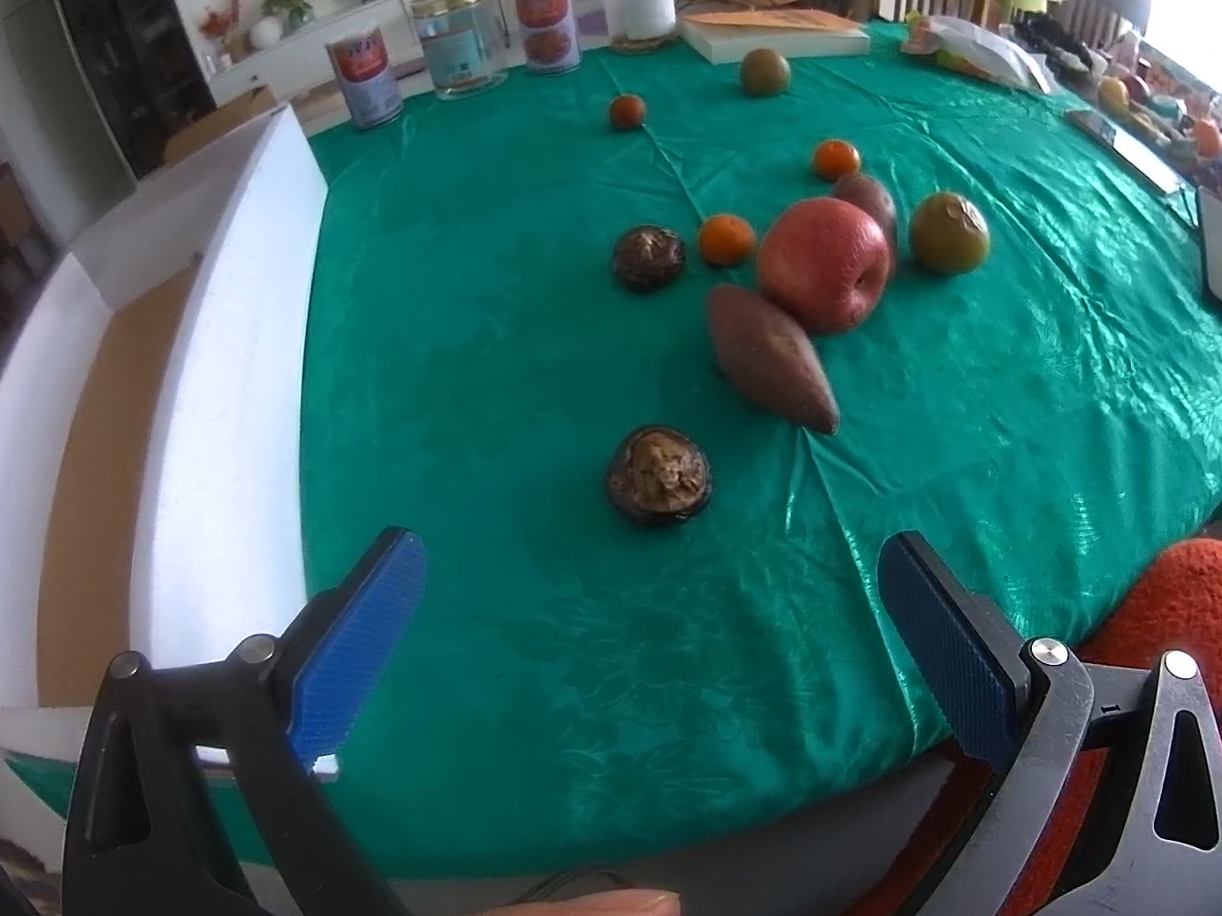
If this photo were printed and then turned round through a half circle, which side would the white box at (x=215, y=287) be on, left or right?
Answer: right
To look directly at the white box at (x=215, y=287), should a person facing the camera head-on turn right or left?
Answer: right
